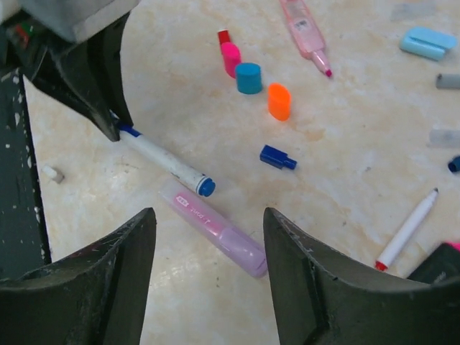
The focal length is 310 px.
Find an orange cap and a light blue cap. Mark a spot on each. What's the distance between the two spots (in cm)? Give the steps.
Orange cap: at (279, 98), depth ≈ 28.5 cm
Light blue cap: at (424, 42), depth ≈ 30.0 cm
Difference across the image ≈ 15.7 cm
Depth difference = 30.0 − 28.5 = 1.5 cm
Straight-line distance = √(difference across the image² + depth difference²) = √(15.7² + 1.5²) = 15.8 cm
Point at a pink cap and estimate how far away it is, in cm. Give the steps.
Pixel: (231, 55)
Opposite edges: (228, 42), (235, 76)
Span in pixels = √((235 − 228)² + (76 − 42)²) = 35 px
Actual span ≈ 3.5 cm
Depth = focal length × actual span / span in pixels = 310 × 3.5 / 35 = 31.0 cm
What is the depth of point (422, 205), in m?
0.253
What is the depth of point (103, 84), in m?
0.235
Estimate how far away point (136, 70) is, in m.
0.364
